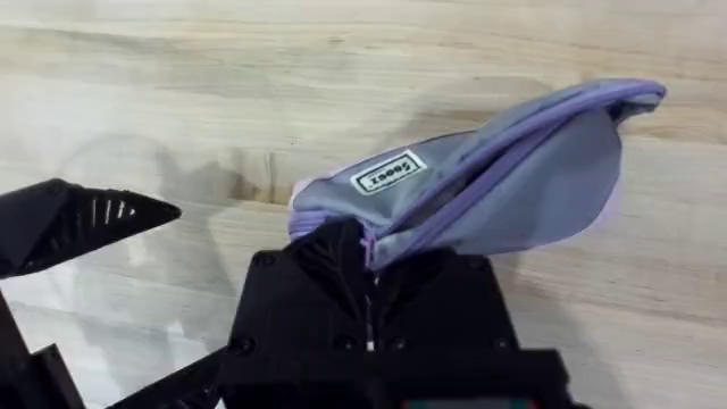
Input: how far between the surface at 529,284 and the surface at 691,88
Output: It comes to 0.192 meters.
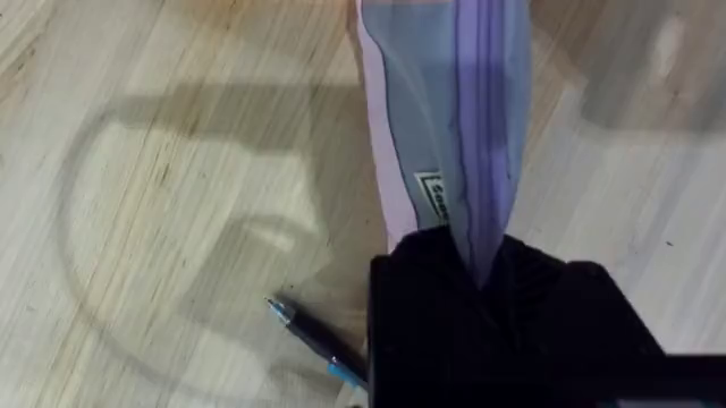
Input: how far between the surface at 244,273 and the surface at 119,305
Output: It comes to 0.070 meters.
